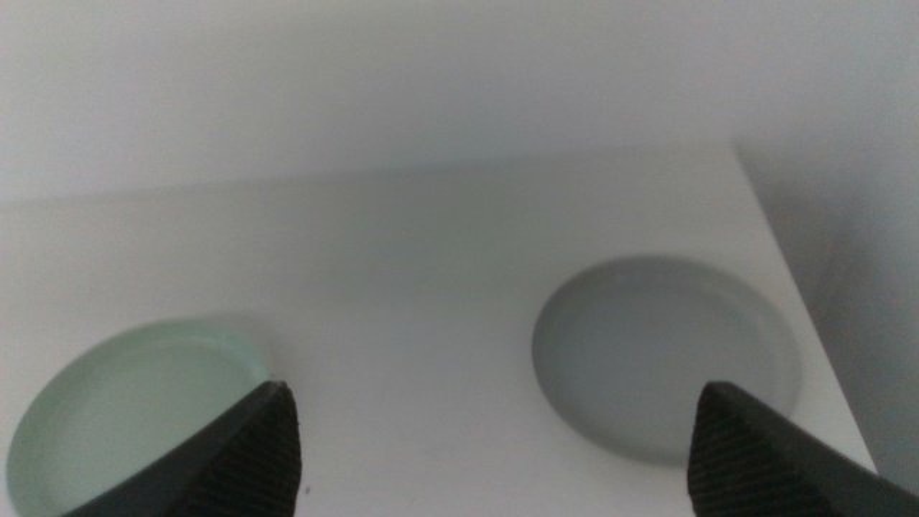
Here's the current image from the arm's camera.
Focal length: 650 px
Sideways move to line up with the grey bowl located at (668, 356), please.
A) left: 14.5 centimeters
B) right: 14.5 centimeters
B)
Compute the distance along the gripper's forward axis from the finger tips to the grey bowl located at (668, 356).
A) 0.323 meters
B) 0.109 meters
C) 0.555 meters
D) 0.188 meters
A)
